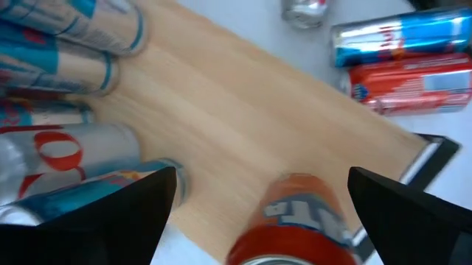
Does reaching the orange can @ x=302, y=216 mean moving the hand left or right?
right
